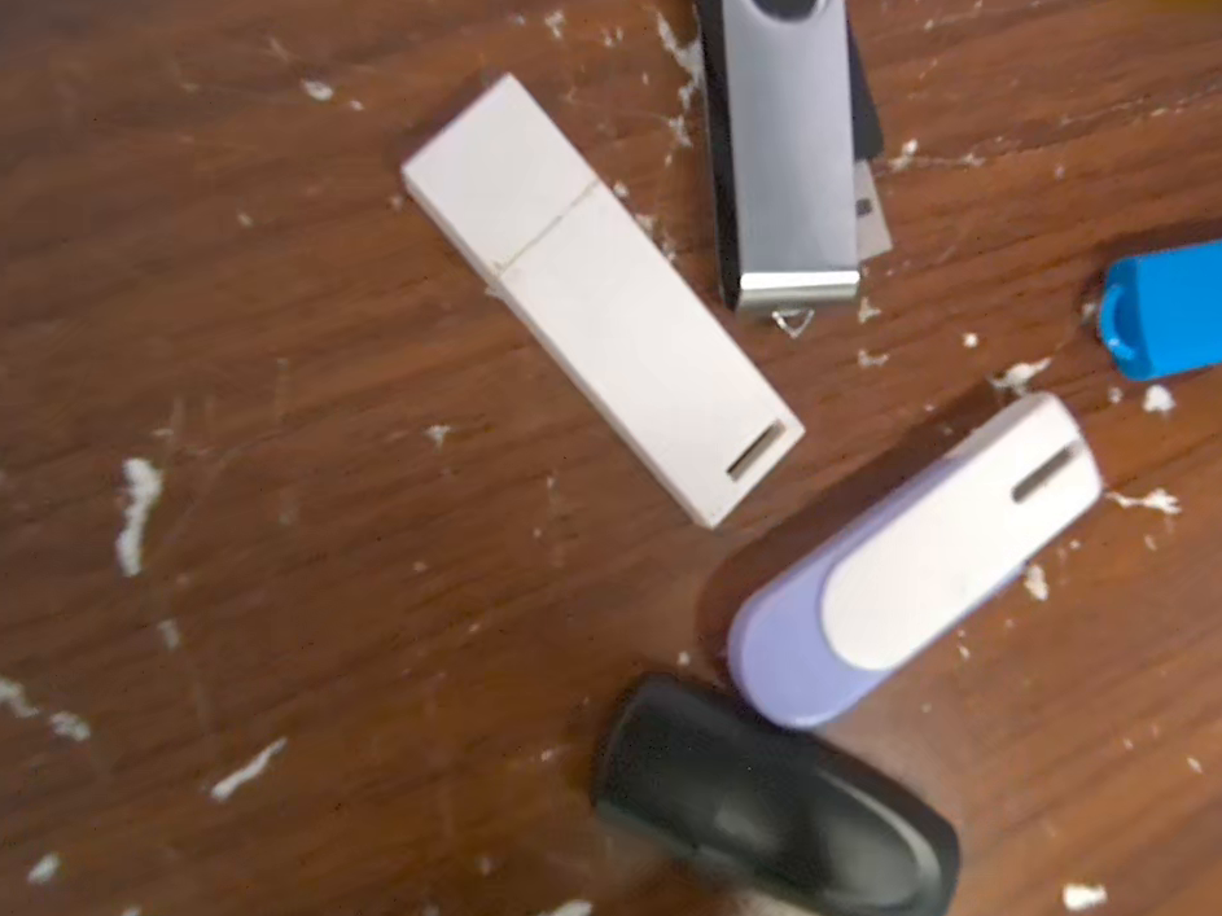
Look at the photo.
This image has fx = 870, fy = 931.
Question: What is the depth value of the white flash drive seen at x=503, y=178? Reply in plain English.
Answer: That's 11.0 centimeters.

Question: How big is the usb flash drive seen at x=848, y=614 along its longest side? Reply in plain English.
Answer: That's around 6.3 centimeters.

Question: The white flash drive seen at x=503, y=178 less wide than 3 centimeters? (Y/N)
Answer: Y.

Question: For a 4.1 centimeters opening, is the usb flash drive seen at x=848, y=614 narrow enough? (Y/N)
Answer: Y.

